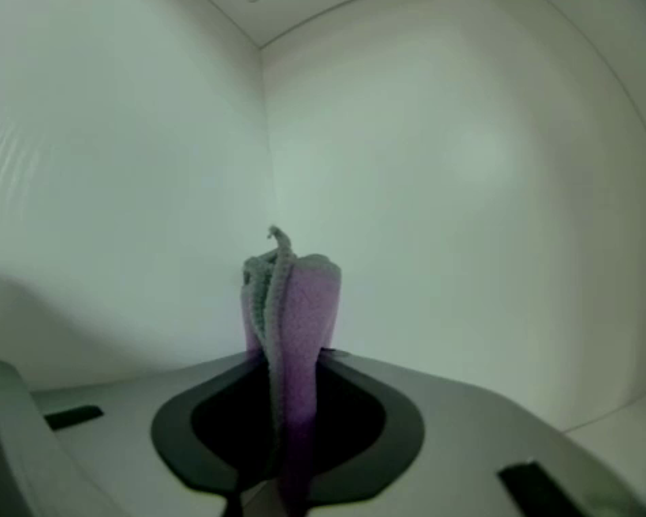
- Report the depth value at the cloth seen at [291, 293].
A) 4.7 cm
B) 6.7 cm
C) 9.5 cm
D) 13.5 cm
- C)
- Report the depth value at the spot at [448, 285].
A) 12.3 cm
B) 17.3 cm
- A)
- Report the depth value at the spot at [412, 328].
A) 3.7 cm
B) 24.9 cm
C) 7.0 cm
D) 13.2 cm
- D)
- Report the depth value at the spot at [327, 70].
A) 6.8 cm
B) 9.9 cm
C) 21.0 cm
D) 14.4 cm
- D)
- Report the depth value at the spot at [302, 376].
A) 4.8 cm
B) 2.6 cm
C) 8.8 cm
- C)
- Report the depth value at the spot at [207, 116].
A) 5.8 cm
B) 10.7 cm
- B)
